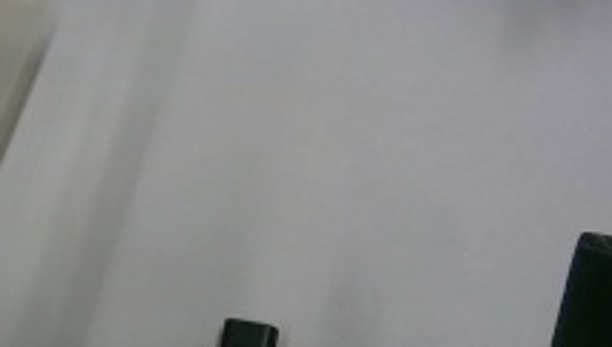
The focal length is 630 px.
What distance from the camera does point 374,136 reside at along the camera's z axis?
9.87 inches

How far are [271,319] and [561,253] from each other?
0.099 m

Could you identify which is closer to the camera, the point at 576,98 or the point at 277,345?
the point at 277,345

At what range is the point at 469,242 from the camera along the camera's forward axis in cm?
22.7

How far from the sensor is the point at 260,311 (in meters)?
0.215

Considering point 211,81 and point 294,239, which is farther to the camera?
point 211,81

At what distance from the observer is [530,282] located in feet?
0.721

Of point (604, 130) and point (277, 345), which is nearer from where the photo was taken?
point (277, 345)

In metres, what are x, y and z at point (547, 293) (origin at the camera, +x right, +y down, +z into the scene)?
(0.077, 0.040, 0.218)

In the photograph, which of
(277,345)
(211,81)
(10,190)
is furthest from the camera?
(211,81)

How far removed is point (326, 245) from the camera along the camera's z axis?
0.748ft

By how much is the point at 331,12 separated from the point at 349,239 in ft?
0.352

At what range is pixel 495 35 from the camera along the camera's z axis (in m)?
0.272

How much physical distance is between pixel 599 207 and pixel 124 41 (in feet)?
0.657

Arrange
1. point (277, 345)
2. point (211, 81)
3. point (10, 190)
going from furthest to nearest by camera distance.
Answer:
point (211, 81) → point (10, 190) → point (277, 345)

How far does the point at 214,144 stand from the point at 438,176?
0.281ft

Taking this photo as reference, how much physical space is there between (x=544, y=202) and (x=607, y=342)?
0.152m

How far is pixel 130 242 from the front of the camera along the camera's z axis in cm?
23.0

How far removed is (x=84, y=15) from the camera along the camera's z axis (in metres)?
0.290

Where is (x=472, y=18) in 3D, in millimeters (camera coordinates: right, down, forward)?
(66, -62, 277)

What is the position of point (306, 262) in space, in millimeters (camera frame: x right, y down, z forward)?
(-1, 32, 225)

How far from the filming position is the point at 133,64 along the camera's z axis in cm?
27.4

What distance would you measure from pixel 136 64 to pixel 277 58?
0.062 metres
